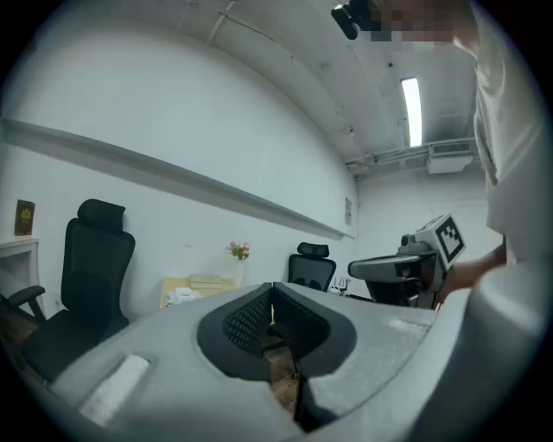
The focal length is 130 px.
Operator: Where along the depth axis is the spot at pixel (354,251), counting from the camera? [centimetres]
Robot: 313.9 centimetres
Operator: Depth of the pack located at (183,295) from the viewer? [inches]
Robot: 21.1 inches
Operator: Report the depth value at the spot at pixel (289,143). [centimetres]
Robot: 145.4 centimetres
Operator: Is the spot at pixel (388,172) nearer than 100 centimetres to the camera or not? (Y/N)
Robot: N
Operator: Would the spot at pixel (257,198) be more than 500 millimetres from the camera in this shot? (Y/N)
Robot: Y
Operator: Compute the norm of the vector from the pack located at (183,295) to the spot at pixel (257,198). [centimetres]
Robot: 93.1 centimetres
